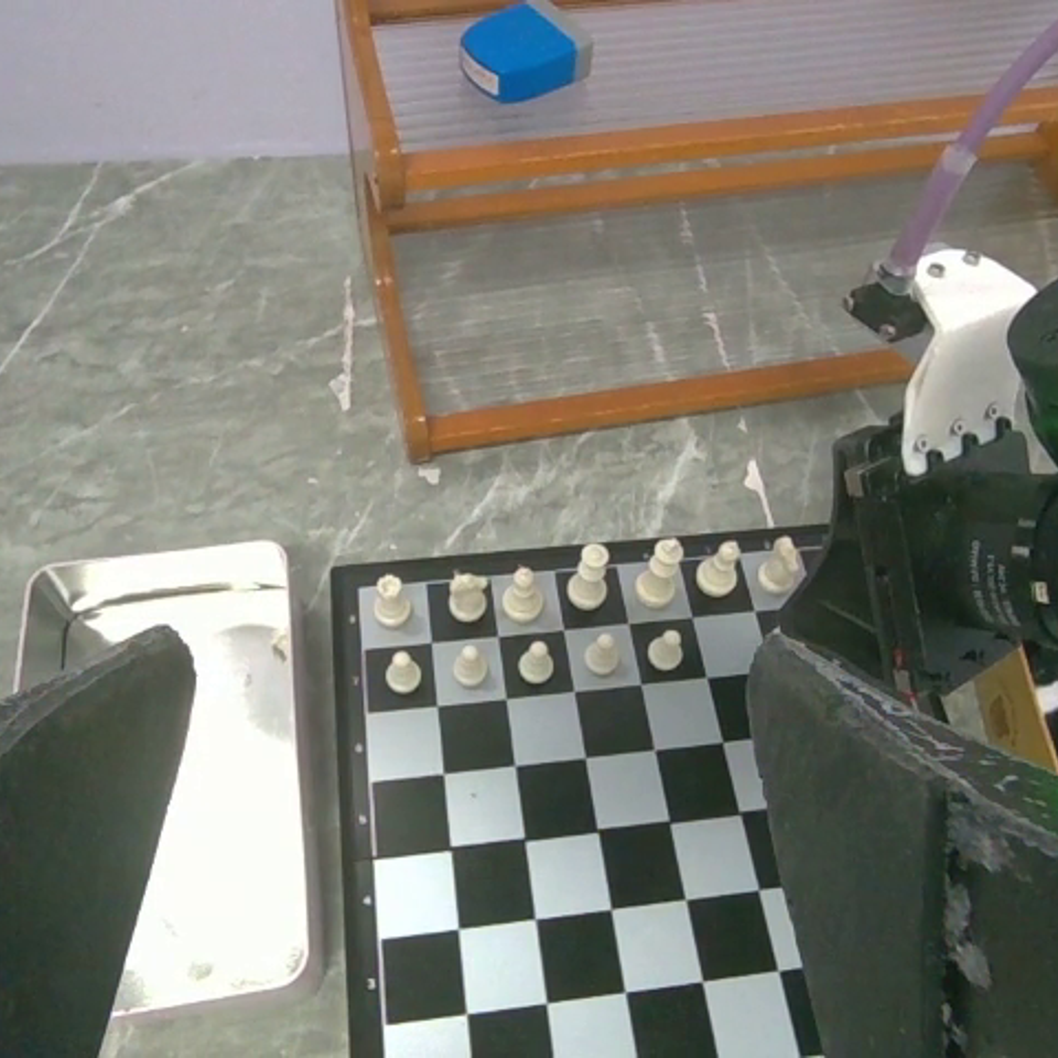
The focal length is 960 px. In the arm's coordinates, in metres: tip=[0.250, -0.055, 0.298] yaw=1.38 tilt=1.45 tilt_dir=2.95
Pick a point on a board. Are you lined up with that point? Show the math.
Board: pixel (569, 931)
Spot straight below the gripper: (453, 942)
Offset right in the picture ≈ 0.047 m
Offset up in the picture ≈ 0.005 m
Picture right, in the arm's axes = (cos(yaw), sin(yaw)) = (cos(1.38), sin(1.38)) = (0.190, 0.982)
Picture up, in the arm's axes = (-sin(yaw), cos(yaw)) = (-0.982, 0.190)
Move = offset right × picture right + offset up × picture up = 0.047 × (0.190, 0.982) + 0.005 × (-0.982, 0.190) = (0.004, 0.047) m
New position = tip + move = (0.250, -0.055) + (0.004, 0.047) = (0.254, -0.008) m
Length of the move = √(0.004² + 0.047²) = 0.047 m
Lined up (within 0.02 m)? 0.047 ≥ 0.02, so no
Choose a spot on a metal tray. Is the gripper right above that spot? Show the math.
Metal tray: pixel (225, 931)
Spot straight below the gripper: (453, 942)
Offset right in the picture ≈ -0.095 m
Offset up in the picture ≈ 0.004 m
Picture right, in the arm's axes = (cos(yaw), sin(yaw)) = (cos(1.38), sin(1.38)) = (0.190, 0.982)
Picture up, in the arm's axes = (-sin(yaw), cos(yaw)) = (-0.982, 0.190)
Move = offset right × picture right + offset up × picture up = -0.095 × (0.190, 0.982) + 0.004 × (-0.982, 0.190) = (-0.022, -0.093) m
New position = tip + move = (0.250, -0.055) + (-0.022, -0.093) = (0.228, -0.148) m
Length of the move = √((-0.022)² + (-0.093)²) = 0.096 m
Lined up (within 0.02 m)? 0.096 ≥ 0.02, so no
